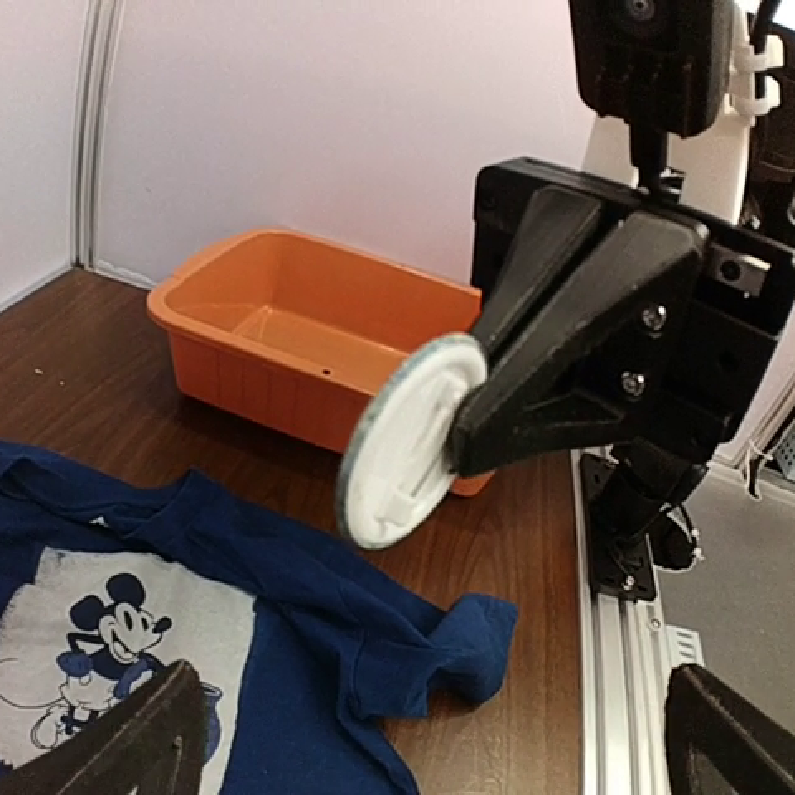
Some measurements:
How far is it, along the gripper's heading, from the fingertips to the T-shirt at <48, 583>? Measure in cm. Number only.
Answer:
17
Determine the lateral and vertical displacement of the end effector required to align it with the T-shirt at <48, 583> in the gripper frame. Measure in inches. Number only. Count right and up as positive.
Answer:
(-11, -6)
